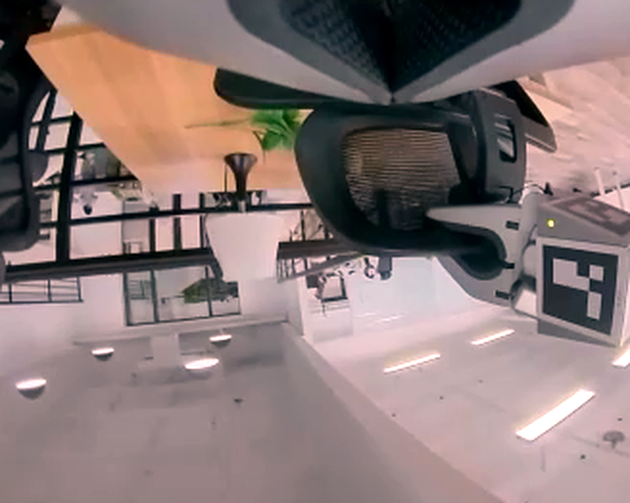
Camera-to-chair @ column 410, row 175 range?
0.3 m
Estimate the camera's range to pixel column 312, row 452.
3.2 m
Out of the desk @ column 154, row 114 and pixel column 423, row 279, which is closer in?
the desk @ column 154, row 114
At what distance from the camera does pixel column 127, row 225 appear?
5.6 m
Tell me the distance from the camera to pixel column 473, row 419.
3.3 m
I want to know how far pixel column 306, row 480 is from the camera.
2.7 m
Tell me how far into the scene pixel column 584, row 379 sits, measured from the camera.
3.2 m
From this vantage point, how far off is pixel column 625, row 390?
2.4 m
